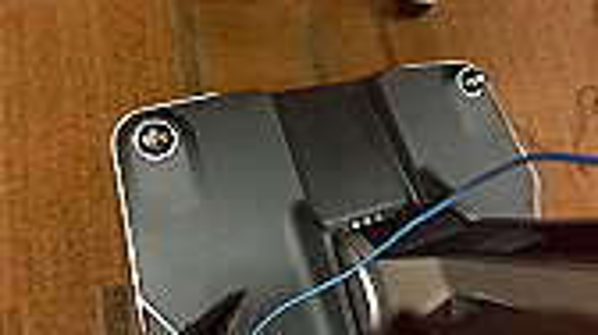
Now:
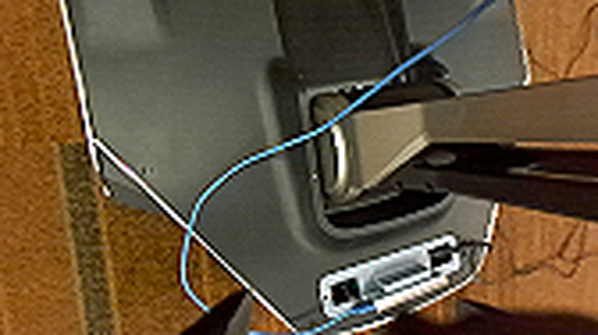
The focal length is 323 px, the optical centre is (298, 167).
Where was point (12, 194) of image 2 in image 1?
out of view
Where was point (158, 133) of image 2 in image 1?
[199, 287]
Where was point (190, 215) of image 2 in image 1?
out of view
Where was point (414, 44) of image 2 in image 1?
[421, 170]
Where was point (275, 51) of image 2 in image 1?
[297, 194]
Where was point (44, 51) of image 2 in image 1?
[94, 204]
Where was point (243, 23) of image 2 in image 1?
[268, 176]
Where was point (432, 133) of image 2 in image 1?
[454, 286]
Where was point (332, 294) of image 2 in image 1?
out of view
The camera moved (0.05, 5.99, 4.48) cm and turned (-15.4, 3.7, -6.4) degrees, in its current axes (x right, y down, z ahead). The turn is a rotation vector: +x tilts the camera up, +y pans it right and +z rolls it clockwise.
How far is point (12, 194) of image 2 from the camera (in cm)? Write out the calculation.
Match in image 1: out of view, so can't triangulate
Depth ~ 56.4 cm
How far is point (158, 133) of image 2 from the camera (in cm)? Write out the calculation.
Match in image 1: (199, 287)
Lens distortion: small
Without the rotation = (199, 287) rotated by (15.4, -3.7, 6.4) degrees = (174, 185)
Disparity in y = 185 - 133 = 52 px
Pixels from centre = 185 - 167 = 18 px
Depth = (focal length * move down - pixels from centre * move ahead) / disparity = (323 * 5.99 - 18 * 4.48) / 52 = (1934.77 - 80.64) / 52 = 1854.13 / 52 = 35.7 cm
